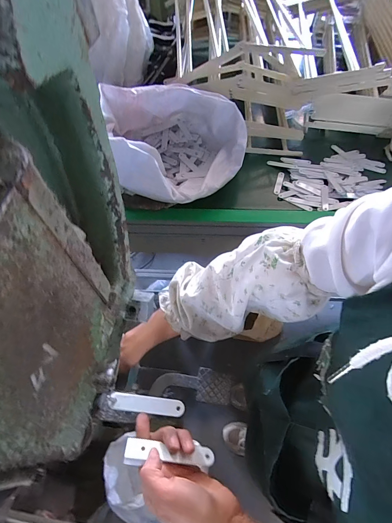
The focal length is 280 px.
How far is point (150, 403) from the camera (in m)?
0.327
